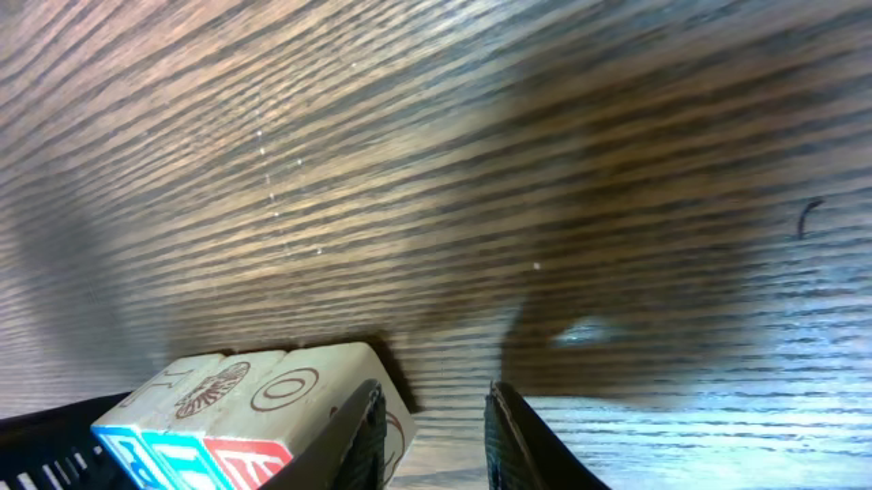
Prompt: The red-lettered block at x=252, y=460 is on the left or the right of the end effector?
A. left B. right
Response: A. left

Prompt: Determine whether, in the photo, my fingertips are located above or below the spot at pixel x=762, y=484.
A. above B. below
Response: A. above

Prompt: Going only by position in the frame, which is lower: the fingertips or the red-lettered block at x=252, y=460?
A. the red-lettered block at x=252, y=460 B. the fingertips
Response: A. the red-lettered block at x=252, y=460

